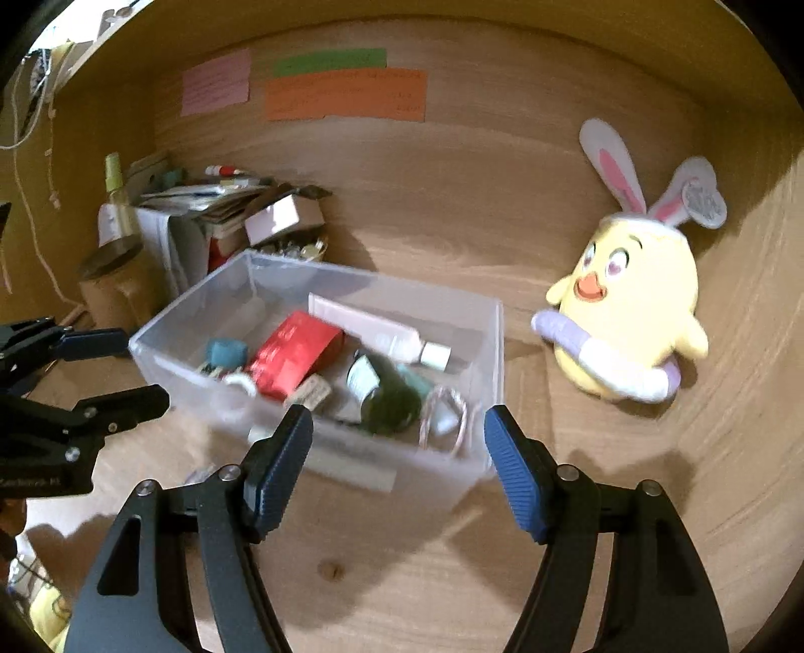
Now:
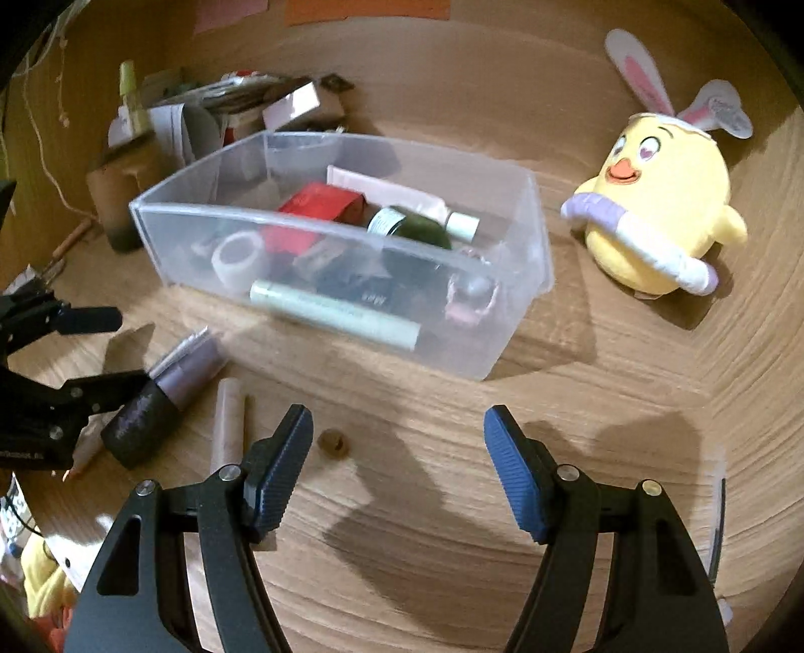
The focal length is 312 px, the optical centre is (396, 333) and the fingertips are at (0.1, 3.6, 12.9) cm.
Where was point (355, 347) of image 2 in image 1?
[341, 491]
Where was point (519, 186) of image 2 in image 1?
[488, 316]
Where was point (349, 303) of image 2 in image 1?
[334, 450]
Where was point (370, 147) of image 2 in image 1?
[348, 278]
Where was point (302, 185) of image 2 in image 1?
[286, 310]
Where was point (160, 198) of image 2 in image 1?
[153, 335]
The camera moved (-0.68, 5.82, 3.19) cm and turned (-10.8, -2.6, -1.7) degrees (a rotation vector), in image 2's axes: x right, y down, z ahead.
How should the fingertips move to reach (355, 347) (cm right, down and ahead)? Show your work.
In image 1: (341, 491)
Lens distortion: too large to triangulate
Depth by eye ~ 17.5 cm
Right of the camera = (x - centre x) * depth / focal length = (355 - 396) * 17.5 / 312 = -2.3 cm
Down from the camera = (y - centre y) * depth / focal length = (347 - 333) * 17.5 / 312 = 0.8 cm
From the fingertips = (right, down, depth) - fingertips = (-2.3, 0.8, 17.5) - (0.1, 3.6, 12.9) = (-2.4, -2.8, 4.6) cm
Is that point where the fingertips would close? no
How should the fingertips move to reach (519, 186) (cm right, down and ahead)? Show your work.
In image 1: (488, 316)
Lens distortion: too large to triangulate
Depth by eye ~ 21.7 cm
Right of the camera ~ 9.9 cm
Down from the camera ~ -11.9 cm
From the fingertips = (right, down, depth) - fingertips = (9.9, -11.9, 21.7) - (0.1, 3.6, 12.9) = (9.8, -15.5, 8.8) cm
Is that point where the fingertips would close? no
